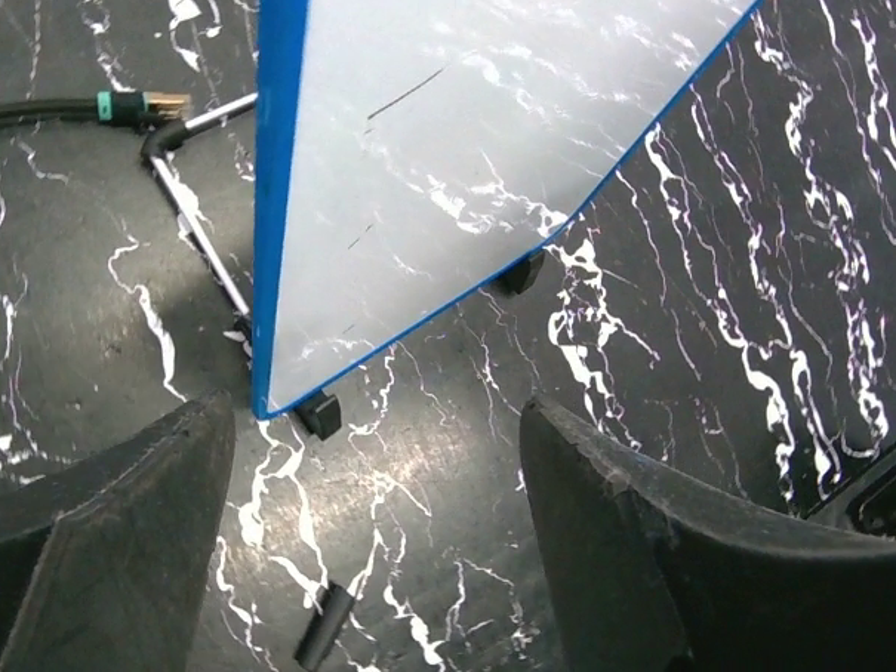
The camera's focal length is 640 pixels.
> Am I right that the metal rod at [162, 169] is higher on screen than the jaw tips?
yes
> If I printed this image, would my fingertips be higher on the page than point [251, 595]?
yes
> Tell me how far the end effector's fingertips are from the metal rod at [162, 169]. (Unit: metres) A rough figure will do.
0.21 metres
